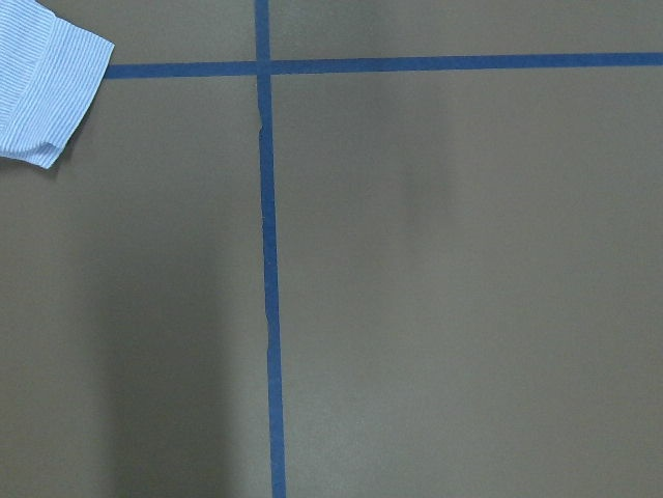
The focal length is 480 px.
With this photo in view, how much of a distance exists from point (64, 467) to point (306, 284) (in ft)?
0.704

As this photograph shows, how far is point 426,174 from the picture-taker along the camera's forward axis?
0.351 m

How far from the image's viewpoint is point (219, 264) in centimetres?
34.4

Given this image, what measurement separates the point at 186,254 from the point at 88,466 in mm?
166

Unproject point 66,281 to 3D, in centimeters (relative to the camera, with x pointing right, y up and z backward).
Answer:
(-18.9, -2.4, -34.0)

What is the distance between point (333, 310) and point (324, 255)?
4.0 centimetres

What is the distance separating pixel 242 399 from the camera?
1.131 ft

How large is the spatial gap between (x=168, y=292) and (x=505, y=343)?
24.8 cm

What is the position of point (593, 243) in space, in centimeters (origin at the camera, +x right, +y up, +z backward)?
(19.3, 0.3, -35.6)

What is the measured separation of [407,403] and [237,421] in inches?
4.87

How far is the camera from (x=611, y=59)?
356 millimetres

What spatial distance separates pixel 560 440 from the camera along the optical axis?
0.355 metres

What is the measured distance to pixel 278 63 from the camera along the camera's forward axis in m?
0.346

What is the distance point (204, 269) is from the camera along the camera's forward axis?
344 millimetres

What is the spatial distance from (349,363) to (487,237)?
13.7 cm

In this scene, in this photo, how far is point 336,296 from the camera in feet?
1.141

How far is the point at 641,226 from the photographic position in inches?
14.07

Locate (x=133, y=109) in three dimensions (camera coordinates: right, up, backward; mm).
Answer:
(-143, 99, -342)
